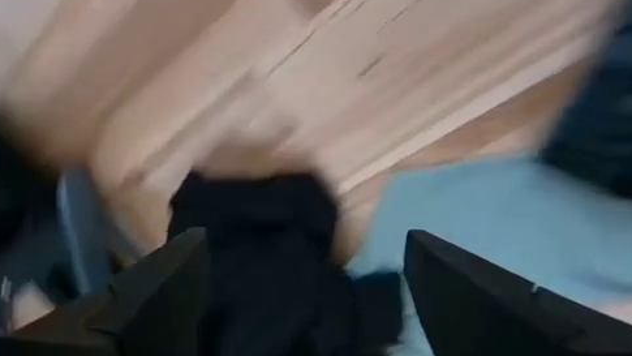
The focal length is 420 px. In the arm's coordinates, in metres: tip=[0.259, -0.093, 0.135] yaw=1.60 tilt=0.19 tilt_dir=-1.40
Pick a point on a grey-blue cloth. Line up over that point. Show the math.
Grey-blue cloth: at (588, 241)
Spot straight below the gripper: (330, 122)
Error right in the image ≈ 0.137 m
Error up in the image ≈ -0.054 m
Image right, in the arm's axes = (cos(yaw), sin(yaw)) = (cos(1.60), sin(1.60)) = (-0.029, 1.000)
Image up, in the arm's axes = (-sin(yaw), cos(yaw)) = (-1.000, -0.029)
Move = error right * image right + error up * image up = 0.137 * (-0.029, 1.000) + (-0.054) * (-1.000, -0.029) = (0.050, 0.139) m
New position = tip + move = (0.259, -0.093) + (0.050, 0.139) = (0.309, 0.046) m
Distance to move = sqrt(0.050^2 + 0.139^2) = 0.148 m
Lined up to begin with (within 0.02 m)? 0.148 >= 0.02, so no
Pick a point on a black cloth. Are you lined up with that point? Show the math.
Black cloth: at (301, 325)
Spot straight below the gripper: (330, 122)
Error right in the image ≈ -0.009 m
Error up in the image ≈ -0.114 m
Image right, in the arm's axes = (cos(yaw), sin(yaw)) = (cos(1.60), sin(1.60)) = (-0.029, 1.000)
Image up, in the arm's axes = (-sin(yaw), cos(yaw)) = (-1.000, -0.029)
Move = error right * image right + error up * image up = -0.009 * (-0.029, 1.000) + (-0.114) * (-1.000, -0.029) = (0.114, -0.006) m
New position = tip + move = (0.259, -0.093) + (0.114, -0.006) = (0.373, -0.099) m
Distance to move = sqrt(0.114^2 + (-0.006)^2) = 0.114 m
Lined up (within 0.02 m)? 0.114 >= 0.02, so no
